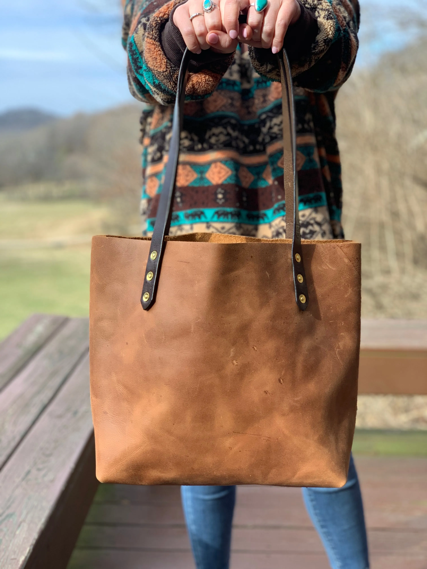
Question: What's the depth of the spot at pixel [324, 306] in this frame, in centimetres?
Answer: 101.6 cm

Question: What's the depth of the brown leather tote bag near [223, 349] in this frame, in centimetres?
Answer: 99.6 cm

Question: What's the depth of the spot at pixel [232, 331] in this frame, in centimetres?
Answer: 99.5 cm

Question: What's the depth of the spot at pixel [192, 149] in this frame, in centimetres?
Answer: 119.1 cm

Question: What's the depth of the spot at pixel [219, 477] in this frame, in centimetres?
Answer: 103.1 cm

